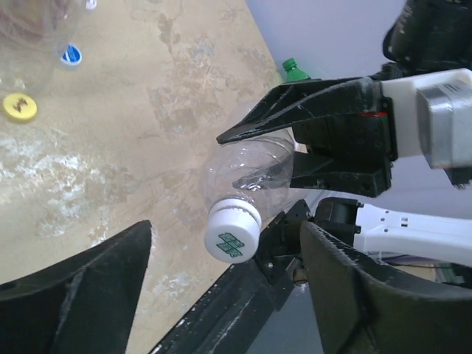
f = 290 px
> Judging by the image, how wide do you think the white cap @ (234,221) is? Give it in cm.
2.8cm
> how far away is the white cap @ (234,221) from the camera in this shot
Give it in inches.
6.0in
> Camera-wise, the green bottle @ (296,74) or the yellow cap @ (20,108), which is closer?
The yellow cap
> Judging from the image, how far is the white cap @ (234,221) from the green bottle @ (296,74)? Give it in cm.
60.9cm
